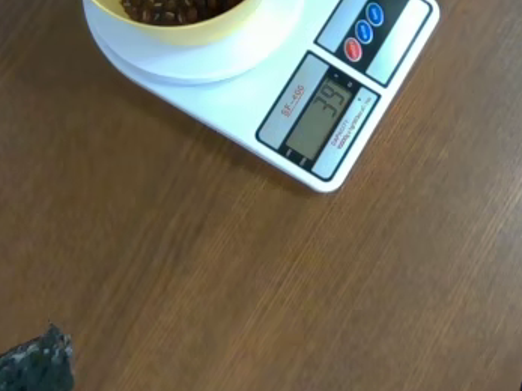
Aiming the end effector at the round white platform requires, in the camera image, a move up.
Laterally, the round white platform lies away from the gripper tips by 6 centimetres to the left.
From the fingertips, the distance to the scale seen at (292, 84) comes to 24 centimetres.
